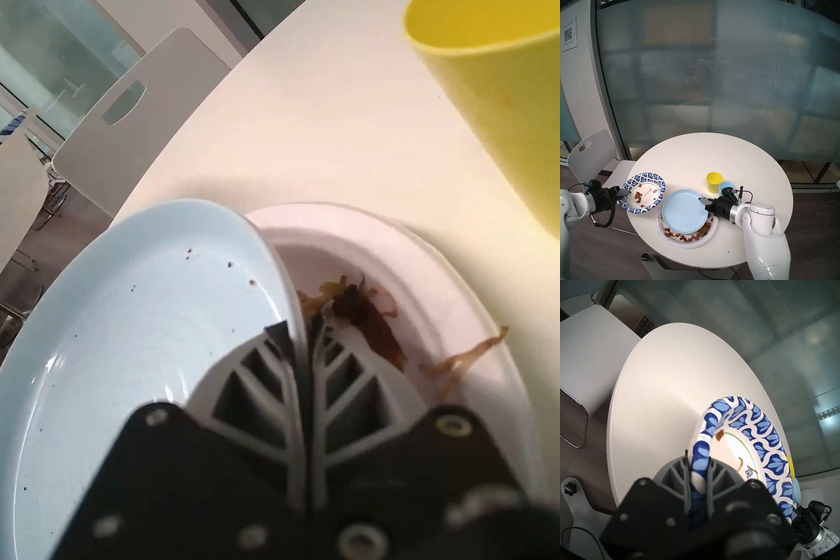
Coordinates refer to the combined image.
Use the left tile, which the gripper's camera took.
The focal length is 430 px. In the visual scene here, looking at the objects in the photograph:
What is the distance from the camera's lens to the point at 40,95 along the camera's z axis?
3.104 meters

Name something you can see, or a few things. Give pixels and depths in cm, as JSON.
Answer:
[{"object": "light-blue plate", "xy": [138, 356], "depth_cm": 21.1}]

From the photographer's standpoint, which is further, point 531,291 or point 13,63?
point 13,63

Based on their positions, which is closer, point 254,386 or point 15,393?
point 254,386

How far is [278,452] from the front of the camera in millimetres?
79

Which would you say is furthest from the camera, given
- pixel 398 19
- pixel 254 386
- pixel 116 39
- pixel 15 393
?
pixel 116 39

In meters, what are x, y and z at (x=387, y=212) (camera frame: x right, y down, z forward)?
(0.050, -0.030, 0.191)

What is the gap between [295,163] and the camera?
27.6 centimetres

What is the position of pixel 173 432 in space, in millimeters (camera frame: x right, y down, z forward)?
(-19, 27, 76)

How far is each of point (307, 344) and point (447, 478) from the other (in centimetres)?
5.8

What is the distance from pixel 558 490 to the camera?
0.312 feet

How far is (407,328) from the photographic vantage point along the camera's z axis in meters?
0.138

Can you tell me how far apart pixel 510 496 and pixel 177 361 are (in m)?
0.157

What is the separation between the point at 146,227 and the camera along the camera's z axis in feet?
0.719

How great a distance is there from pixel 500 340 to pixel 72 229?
422.7 cm

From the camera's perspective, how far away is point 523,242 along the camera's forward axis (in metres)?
0.137

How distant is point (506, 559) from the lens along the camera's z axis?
49 mm

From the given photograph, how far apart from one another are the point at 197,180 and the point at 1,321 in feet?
12.785
